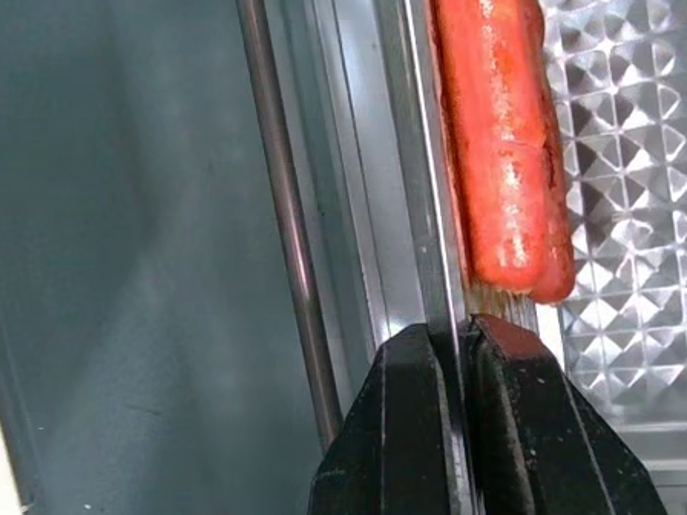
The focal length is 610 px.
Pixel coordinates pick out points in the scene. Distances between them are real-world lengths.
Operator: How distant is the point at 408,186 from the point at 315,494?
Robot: About 1.7 inches, straight-line.
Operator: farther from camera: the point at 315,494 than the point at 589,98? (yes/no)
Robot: no
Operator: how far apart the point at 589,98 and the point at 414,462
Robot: About 7.7 inches apart.
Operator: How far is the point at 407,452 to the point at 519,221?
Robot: Around 1.7 inches, point to point.
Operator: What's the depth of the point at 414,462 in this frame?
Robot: I'd estimate 2.4 inches.
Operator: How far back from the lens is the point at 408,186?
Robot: I'd estimate 3.4 inches.
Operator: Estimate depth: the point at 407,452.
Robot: 2.4 inches from the camera.
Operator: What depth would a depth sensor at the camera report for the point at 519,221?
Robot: Somewhere near 3.6 inches.
